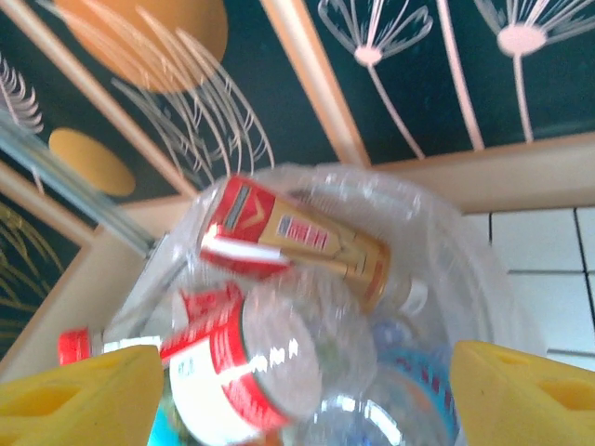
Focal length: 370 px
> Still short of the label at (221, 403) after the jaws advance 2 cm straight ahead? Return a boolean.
true
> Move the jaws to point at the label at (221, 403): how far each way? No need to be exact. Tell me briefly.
The offset is 3 cm left and 6 cm down.
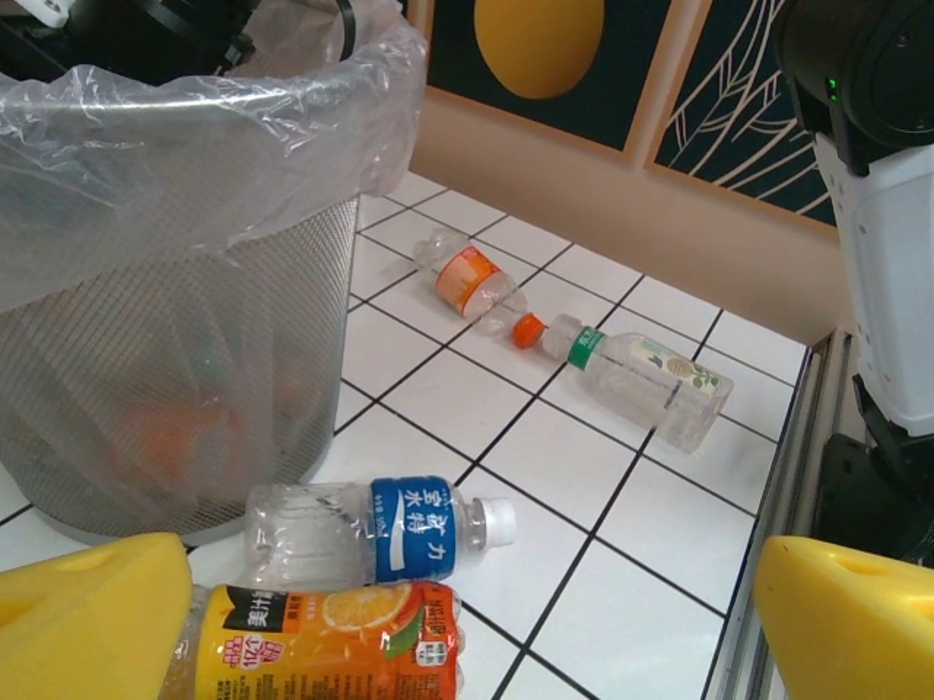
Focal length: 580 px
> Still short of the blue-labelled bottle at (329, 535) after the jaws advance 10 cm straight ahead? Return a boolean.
true
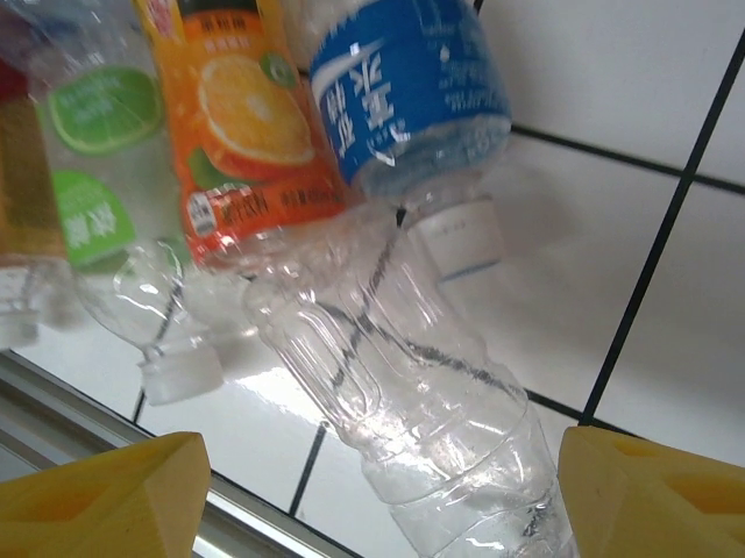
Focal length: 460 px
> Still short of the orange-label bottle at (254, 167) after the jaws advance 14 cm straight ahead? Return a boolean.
false
